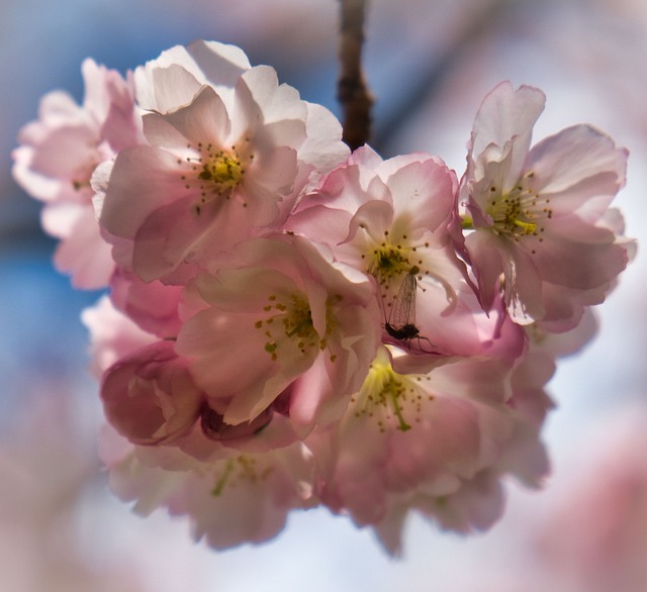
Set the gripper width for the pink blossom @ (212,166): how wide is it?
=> 0.035 metres
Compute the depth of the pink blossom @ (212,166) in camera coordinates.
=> 0.152 metres
